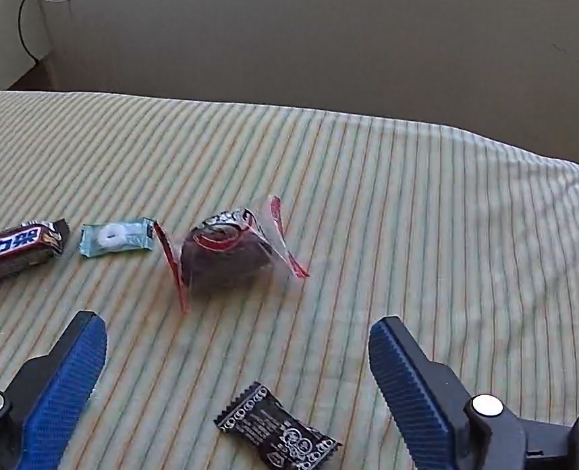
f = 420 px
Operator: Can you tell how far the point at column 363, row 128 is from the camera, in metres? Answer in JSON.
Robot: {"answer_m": 0.313}
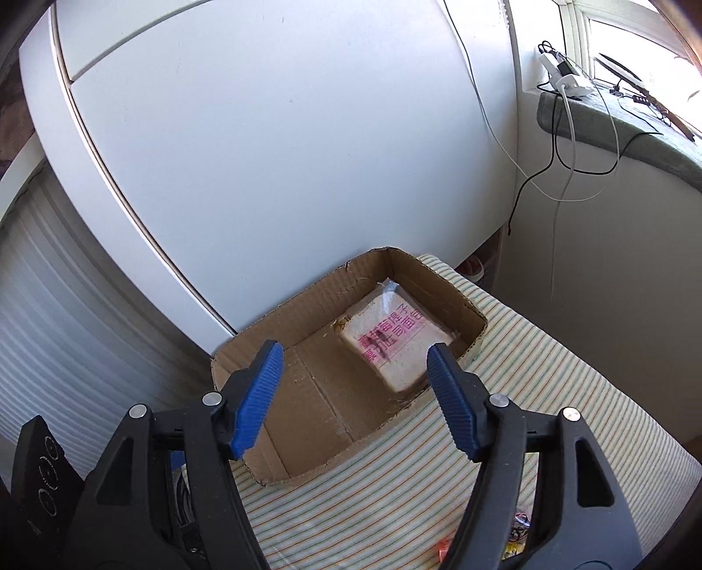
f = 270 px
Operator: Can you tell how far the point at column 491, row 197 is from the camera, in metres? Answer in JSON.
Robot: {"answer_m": 0.468}
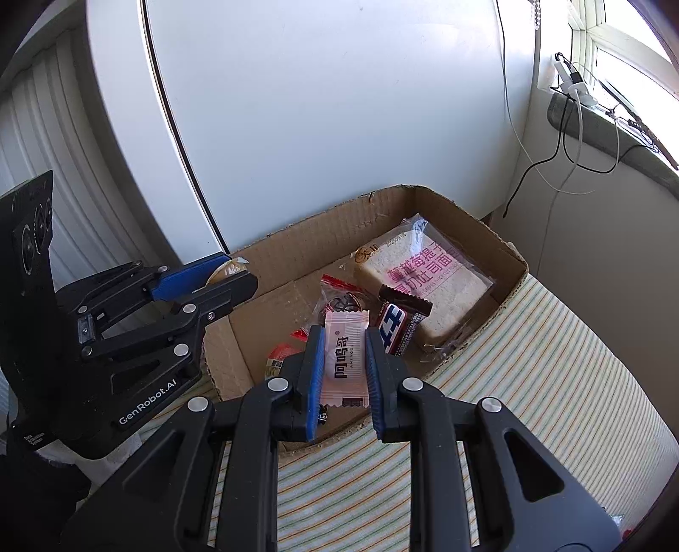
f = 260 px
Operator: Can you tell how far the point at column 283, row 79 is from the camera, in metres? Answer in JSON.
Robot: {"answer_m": 0.160}
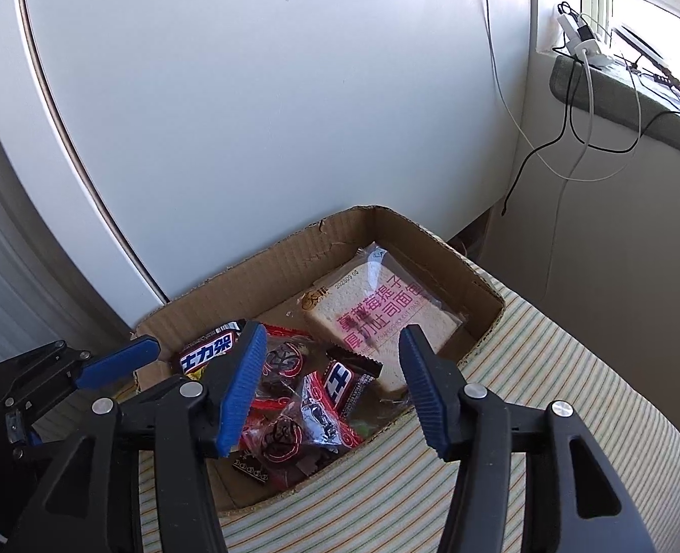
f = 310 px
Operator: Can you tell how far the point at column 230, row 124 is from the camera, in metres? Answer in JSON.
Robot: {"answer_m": 0.190}
